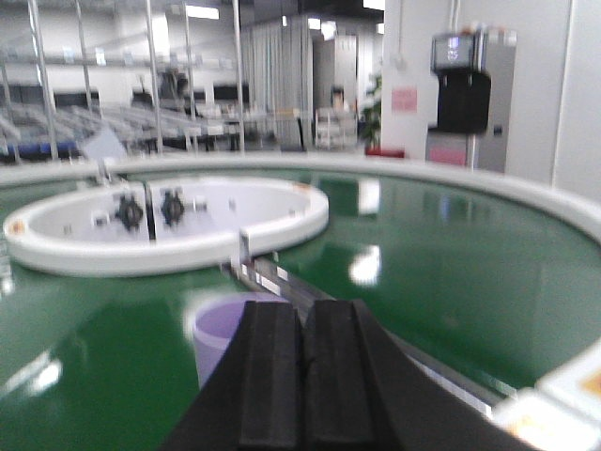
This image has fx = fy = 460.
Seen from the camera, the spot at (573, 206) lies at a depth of 0.957 m.
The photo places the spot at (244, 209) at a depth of 1.318 m.
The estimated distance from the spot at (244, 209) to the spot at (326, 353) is 1.233 m.
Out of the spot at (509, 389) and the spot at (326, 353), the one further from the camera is the spot at (509, 389).
